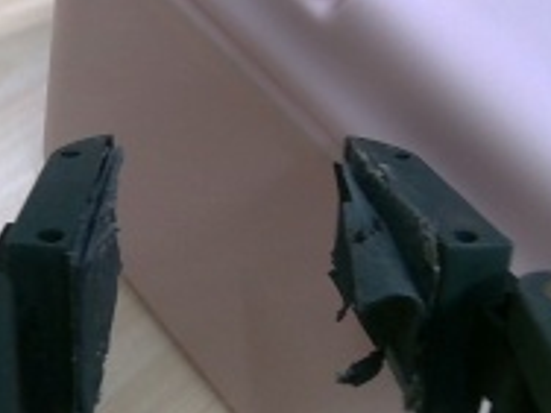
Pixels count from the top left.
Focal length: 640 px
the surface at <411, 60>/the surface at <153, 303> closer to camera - The surface at <411, 60>.
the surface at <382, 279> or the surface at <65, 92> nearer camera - The surface at <382, 279>.
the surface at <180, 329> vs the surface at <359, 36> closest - The surface at <359, 36>.
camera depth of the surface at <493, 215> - 9.6 cm.
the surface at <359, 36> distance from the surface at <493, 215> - 3.7 cm.
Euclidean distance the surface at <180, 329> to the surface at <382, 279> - 13.7 cm.
